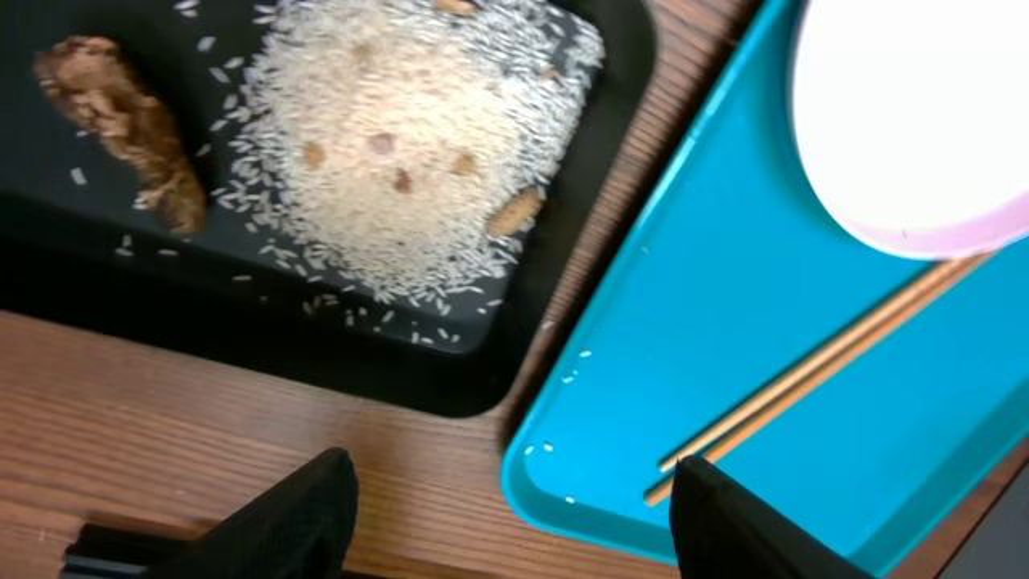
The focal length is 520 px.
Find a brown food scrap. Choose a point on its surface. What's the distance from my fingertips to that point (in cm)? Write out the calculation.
Where the fingertips would meet: pixel (510, 475), depth ≈ 9.5 cm
Brown food scrap: pixel (90, 82), depth ≈ 18.0 cm
Ahead = object depth - fingertip depth = 18.0 - 9.5 = 8.5 cm
Right of the fingertips ≈ -14.7 cm
Down from the fingertips ≈ -10.6 cm
Total distance = √(ahead² + right² + down²) = √(8.5² + (-14.7)² + (-10.6)²) = 20.0 cm
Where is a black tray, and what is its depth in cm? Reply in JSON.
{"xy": [145, 303], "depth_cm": 22.6}
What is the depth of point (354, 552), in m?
0.32
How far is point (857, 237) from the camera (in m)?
0.25
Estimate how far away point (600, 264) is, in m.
0.26
